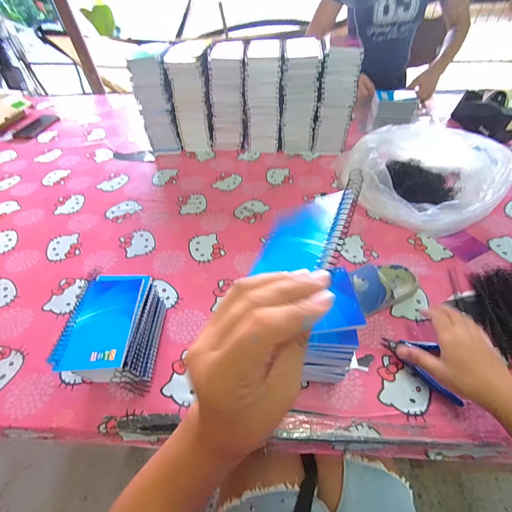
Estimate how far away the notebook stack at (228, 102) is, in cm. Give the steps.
Opposite edges: (227, 41), (226, 151)
True span ≈ 32.4 cm
Span in the image = √((227 − 226)² + (151 − 41)²) = 110 px
Focal length ≈ 270 px
Depth = focal length × true span / span in the image = 270 × 32.4 / 110 = 79.5 cm
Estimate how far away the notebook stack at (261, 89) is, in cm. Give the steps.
Opposite edges: (264, 39), (261, 153)
True span ≈ 32.6 cm
Span in the image = √((264 − 261)² + (153 − 39)²) = 114 px
Depth = focal length × true span / span in the image = 270 × 32.6 / 114 = 77.2 cm
